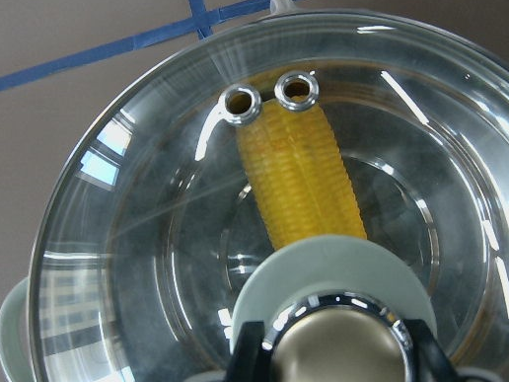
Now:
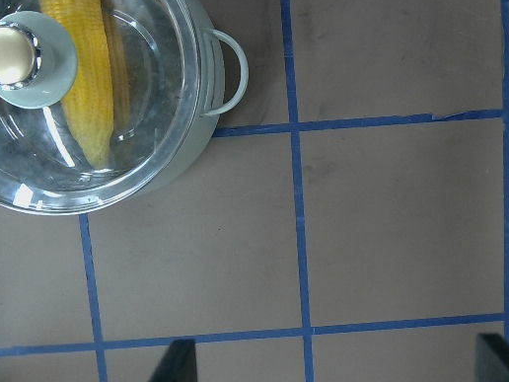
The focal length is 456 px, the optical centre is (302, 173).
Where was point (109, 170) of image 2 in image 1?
out of view
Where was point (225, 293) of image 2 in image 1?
out of view
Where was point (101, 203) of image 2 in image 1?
out of view
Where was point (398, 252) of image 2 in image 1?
out of view
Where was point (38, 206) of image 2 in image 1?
out of view
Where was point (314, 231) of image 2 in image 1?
out of view
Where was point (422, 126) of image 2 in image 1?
out of view
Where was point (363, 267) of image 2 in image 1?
out of view
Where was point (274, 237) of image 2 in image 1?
out of view
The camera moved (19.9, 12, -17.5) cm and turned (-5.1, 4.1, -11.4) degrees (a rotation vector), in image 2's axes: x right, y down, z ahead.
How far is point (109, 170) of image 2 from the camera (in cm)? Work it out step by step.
In image 1: out of view, so can't triangulate
Estimated depth ≈ 42.8 cm
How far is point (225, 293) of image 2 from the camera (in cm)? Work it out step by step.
In image 1: out of view, so can't triangulate
Estimated depth ≈ 52.7 cm
